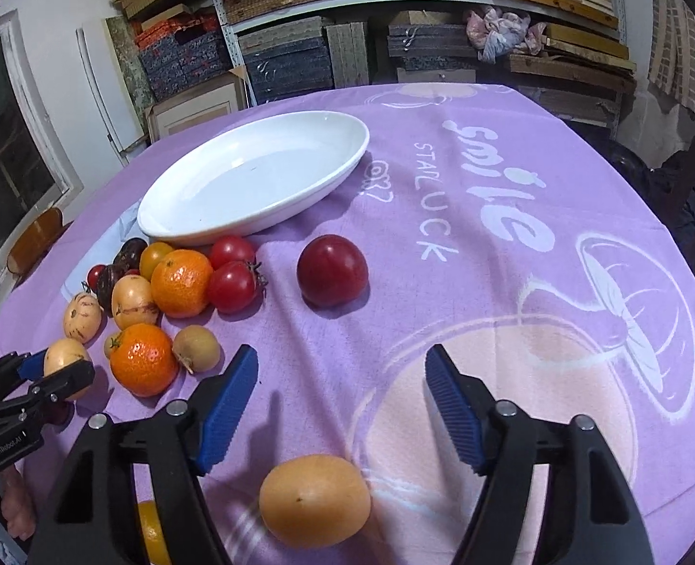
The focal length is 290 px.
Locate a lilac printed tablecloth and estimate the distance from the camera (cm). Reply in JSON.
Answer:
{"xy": [465, 296], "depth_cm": 16.5}

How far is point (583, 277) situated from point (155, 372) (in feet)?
0.917

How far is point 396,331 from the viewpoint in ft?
0.518

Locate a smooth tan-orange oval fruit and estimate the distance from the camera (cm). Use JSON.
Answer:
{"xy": [315, 500], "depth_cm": 8.4}

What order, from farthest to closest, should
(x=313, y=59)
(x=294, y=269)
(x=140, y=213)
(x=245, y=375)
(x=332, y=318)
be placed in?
1. (x=313, y=59)
2. (x=140, y=213)
3. (x=294, y=269)
4. (x=332, y=318)
5. (x=245, y=375)

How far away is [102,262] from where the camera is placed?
25.7 centimetres

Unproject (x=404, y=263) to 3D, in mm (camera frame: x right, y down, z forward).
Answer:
(37, -12, 189)

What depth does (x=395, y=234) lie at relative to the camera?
0.682ft

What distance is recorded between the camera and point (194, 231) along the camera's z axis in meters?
0.190

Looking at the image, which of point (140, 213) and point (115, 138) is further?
point (115, 138)

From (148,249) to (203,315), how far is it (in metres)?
0.077

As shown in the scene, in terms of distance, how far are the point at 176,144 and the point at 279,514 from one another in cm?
70.5

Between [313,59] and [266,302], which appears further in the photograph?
[313,59]

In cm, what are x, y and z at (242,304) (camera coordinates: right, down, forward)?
(-6.5, 1.4, 17.2)

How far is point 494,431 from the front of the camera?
6.7cm

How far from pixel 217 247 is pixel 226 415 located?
13.9 cm

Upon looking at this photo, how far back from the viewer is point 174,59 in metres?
1.022

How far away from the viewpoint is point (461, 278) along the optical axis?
0.569 ft

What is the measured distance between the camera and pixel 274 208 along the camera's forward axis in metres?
0.192
